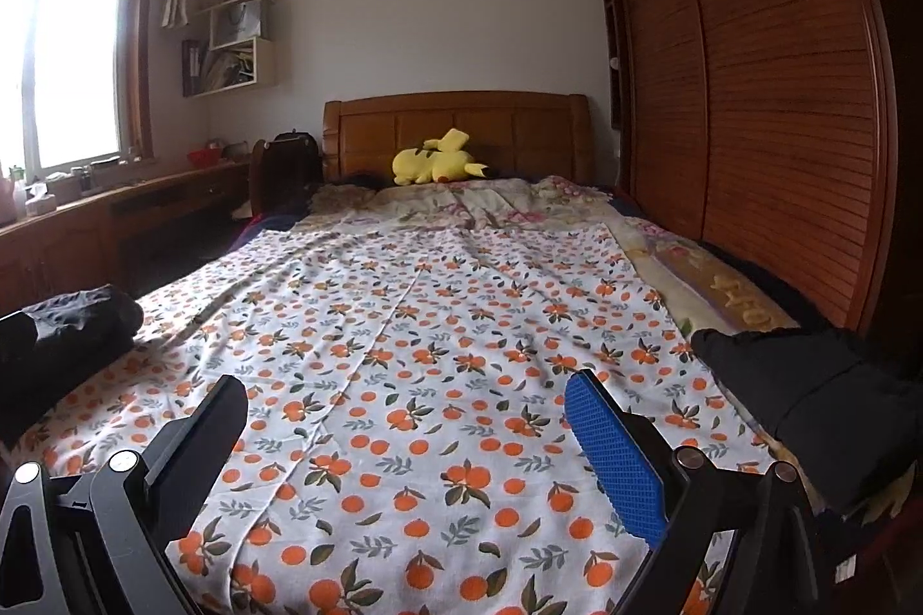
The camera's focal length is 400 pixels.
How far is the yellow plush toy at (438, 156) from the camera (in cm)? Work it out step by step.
True size ~ 37.9 cm
Opposite edges: (393, 163), (467, 152)
Size in pixels = sqrt((467 - 393)**2 + (163 - 152)**2) = 75 px
Depth = focal length * true size / size in pixels = 400 * 37.9 / 75 = 202.1 cm
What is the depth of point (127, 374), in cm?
52.2
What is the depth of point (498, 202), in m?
1.634
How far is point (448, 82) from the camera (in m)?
2.060
